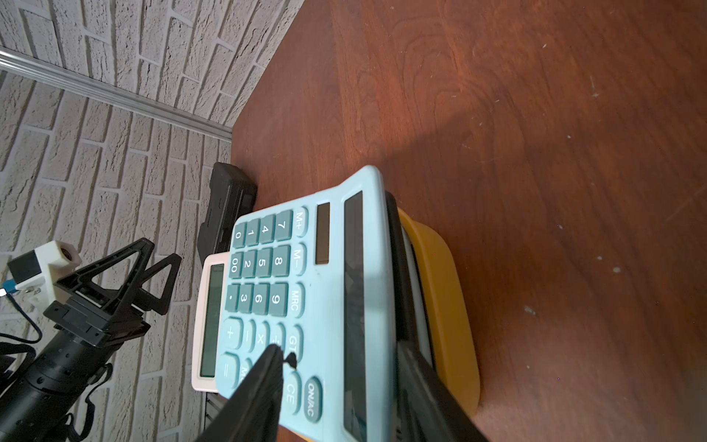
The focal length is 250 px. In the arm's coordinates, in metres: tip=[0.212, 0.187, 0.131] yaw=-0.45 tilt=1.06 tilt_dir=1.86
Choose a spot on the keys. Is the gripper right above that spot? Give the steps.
Keys: at (278, 335)
Going straight down, the gripper lands at: (433, 336)
Error right in the image ~ -0.049 m
Error up in the image ~ 0.001 m
Image right, in the arm's axes = (cos(yaw), sin(yaw)) = (cos(-0.45), sin(-0.45)) = (0.900, -0.435)
Image up, in the arm's axes = (-sin(yaw), cos(yaw)) = (0.435, 0.900)
Move = error right * image right + error up * image up = -0.049 * (0.900, -0.435) + 0.001 * (0.435, 0.900) = (-0.044, 0.022) m
New position = tip + move = (0.212, 0.187) + (-0.044, 0.022) = (0.168, 0.209) m
Distance to move = sqrt((-0.044)**2 + 0.022**2) = 0.049 m
Lined up (within 0.02 m)? 0.049 >= 0.02, so no
